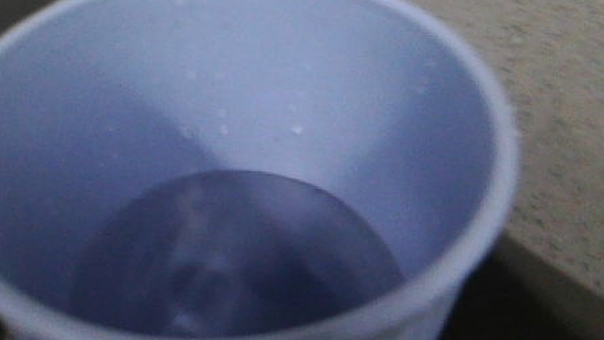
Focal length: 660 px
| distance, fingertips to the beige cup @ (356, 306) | can't see any beige cup |
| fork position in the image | no fork in view |
